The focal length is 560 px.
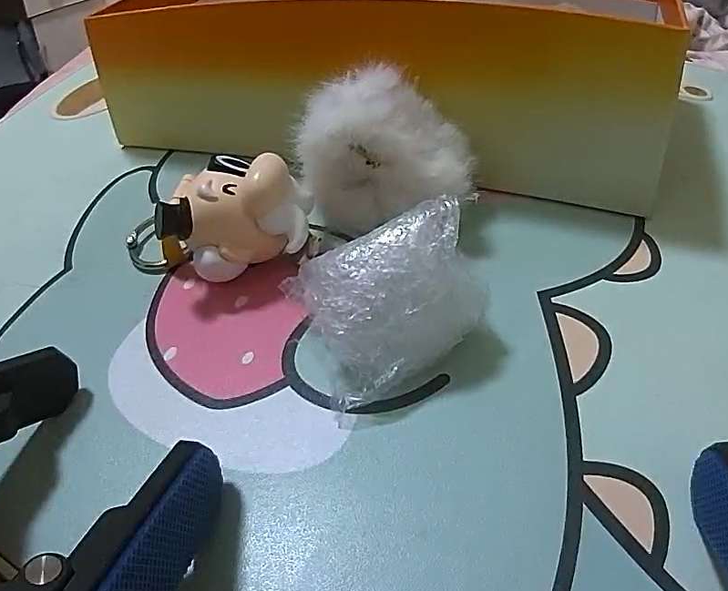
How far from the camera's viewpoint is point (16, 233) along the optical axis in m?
0.214

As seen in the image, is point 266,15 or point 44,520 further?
point 266,15

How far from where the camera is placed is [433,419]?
0.128m

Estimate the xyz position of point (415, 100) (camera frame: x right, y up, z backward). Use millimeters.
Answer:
(14, 59, -162)

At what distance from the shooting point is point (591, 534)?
0.101 metres

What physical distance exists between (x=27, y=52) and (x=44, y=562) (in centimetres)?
184.3

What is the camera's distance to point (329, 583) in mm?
102

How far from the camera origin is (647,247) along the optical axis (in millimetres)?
162

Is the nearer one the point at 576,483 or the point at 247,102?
the point at 576,483

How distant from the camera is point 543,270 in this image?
0.160 meters

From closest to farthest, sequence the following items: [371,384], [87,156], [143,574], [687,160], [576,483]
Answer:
[143,574] < [576,483] < [371,384] < [687,160] < [87,156]

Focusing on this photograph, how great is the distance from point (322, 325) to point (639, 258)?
101mm

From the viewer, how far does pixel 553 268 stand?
160 mm

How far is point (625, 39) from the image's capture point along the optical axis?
132mm

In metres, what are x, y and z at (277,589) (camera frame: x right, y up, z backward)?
(-0.019, -0.059, -0.102)

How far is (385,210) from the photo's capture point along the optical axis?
164 millimetres

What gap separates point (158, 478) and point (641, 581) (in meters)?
0.096

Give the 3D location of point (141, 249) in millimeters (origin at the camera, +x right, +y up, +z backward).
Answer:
(-80, 16, -190)

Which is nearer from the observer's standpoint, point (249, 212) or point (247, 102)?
point (249, 212)

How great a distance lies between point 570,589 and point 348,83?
14.7 centimetres

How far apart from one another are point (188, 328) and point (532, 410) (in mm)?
98

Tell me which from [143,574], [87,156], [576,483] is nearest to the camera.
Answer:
[143,574]

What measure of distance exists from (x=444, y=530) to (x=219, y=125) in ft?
0.586
